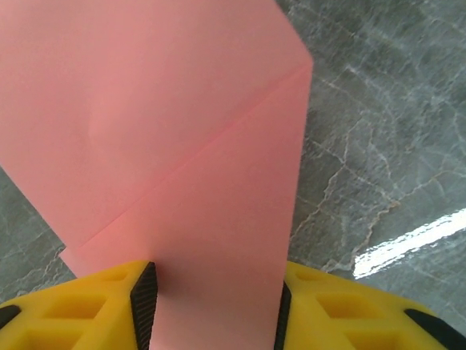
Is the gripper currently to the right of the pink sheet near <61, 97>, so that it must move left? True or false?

true

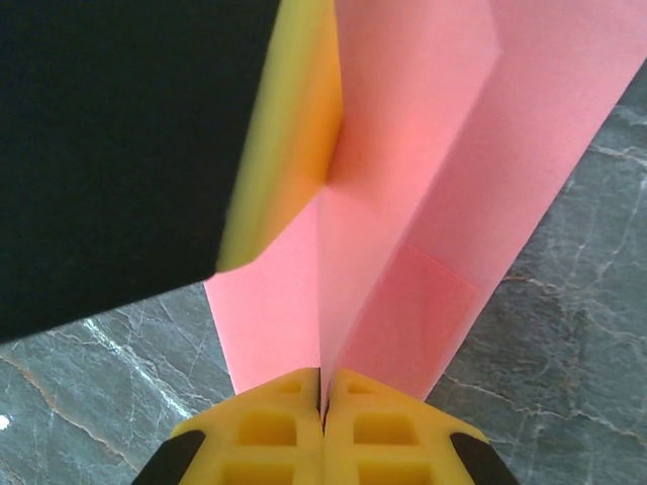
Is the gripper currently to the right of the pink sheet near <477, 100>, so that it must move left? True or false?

false

